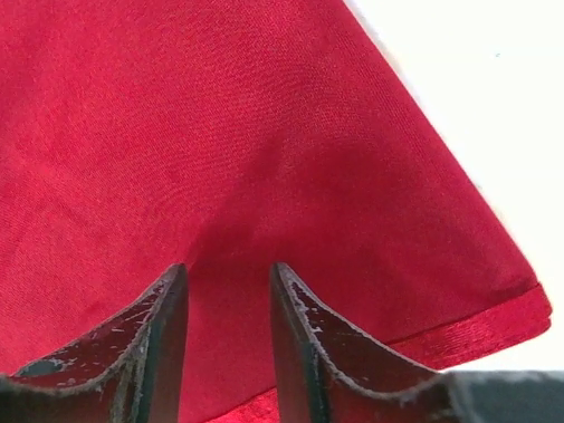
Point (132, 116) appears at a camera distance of 140 mm.
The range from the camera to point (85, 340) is 86 mm.
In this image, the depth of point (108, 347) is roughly 82 mm.
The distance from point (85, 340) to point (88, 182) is 72 mm.
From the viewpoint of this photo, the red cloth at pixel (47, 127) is 142 mm away.
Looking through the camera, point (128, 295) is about 156 mm away.
